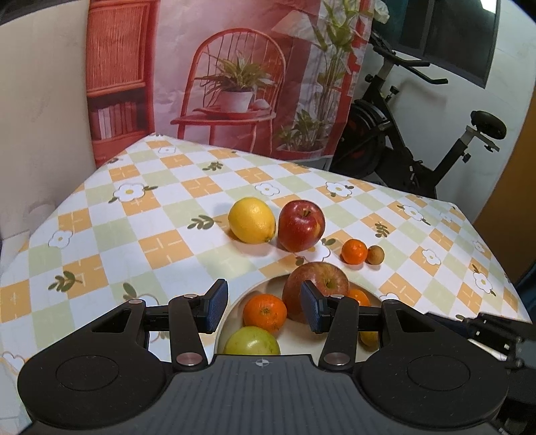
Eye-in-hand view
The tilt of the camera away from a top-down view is 53°.
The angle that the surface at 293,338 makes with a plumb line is 85°.
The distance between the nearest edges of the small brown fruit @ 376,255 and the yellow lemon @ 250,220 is 13.7 cm.
